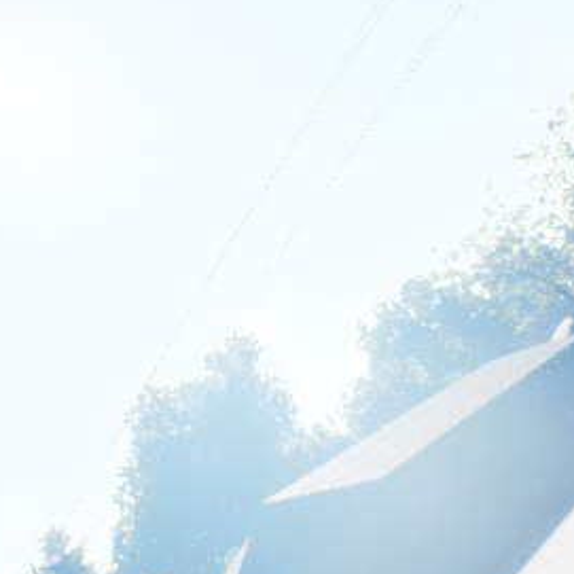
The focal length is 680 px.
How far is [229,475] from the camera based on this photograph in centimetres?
7595

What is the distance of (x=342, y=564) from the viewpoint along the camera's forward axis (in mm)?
27089

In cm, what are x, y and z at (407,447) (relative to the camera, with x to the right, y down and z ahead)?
(474, 657, 2726)

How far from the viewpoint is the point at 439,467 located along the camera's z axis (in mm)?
27941

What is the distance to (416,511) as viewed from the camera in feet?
84.2

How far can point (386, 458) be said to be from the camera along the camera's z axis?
2690cm

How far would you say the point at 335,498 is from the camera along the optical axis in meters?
26.6

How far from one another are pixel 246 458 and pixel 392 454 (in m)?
47.7

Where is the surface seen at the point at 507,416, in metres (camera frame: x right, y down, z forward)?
(10.29, 6.26, 32.58)

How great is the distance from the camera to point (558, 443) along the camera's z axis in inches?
1295

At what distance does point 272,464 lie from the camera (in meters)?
76.4

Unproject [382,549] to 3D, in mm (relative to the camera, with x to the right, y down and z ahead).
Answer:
(3536, 10075, 25509)

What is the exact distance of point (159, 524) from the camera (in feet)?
245
